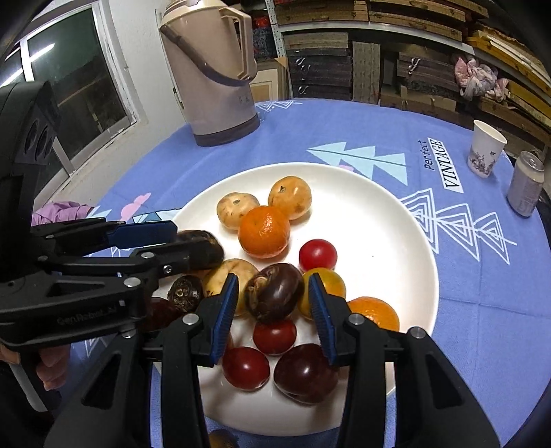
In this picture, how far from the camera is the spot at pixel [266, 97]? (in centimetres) 113.8 centimetres.
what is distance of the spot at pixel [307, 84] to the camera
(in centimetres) 109.3 centimetres.
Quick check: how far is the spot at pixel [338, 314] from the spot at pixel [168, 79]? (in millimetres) 1608 millimetres.
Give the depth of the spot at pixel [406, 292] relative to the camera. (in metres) 0.140 metres.
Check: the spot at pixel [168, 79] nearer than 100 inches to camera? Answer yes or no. Yes.
